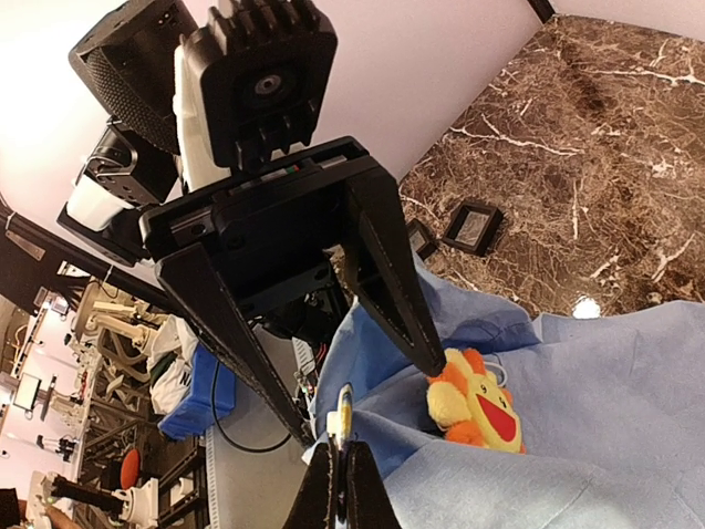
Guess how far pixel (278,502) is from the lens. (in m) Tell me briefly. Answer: The depth of pixel (278,502) is 0.539 m.
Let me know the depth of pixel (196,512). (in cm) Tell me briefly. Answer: Seen from the camera, pixel (196,512) lies at a depth of 70.2 cm.
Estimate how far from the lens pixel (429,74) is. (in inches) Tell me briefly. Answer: In this image, the depth of pixel (429,74) is roughly 24.9 in.
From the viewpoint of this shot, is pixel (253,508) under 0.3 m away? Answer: Nope.
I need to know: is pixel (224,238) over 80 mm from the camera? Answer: Yep.
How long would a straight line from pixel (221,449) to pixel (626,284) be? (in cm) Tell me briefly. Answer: The segment joining pixel (221,449) and pixel (626,284) has a length of 80.6 cm.
